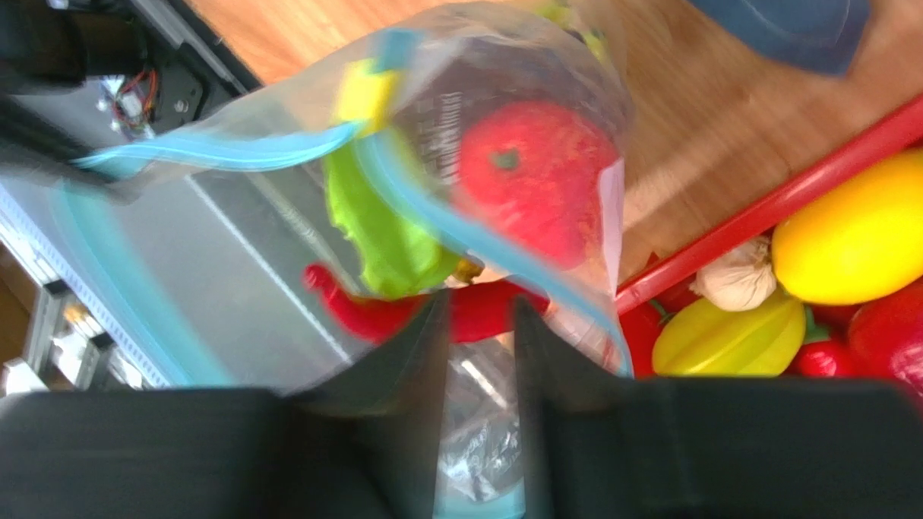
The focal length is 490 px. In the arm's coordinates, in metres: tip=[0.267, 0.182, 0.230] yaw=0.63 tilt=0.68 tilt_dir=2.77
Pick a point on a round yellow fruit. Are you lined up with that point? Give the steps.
Round yellow fruit: pixel (866, 238)
Spot straight below the gripper: (609, 175)
Offset right in the picture: about 0.133 m
Offset up in the picture: about -0.009 m
Picture right, in the arm's axes = (cos(yaw), sin(yaw)) = (cos(0.63), sin(0.63)) = (0.808, 0.589)
Picture up, in the arm's axes = (-sin(yaw), cos(yaw)) = (-0.589, 0.808)
Move = offset right * picture right + offset up * picture up = 0.133 * (0.808, 0.589) + (-0.009) * (-0.589, 0.808) = (0.113, 0.071) m
Target = tip + move = (0.267, 0.182) + (0.113, 0.071) = (0.380, 0.253) m
Length of the move = sqrt(0.113^2 + 0.071^2) = 0.133 m
Lined up (within 0.02 m)? 0.133 >= 0.02, so no
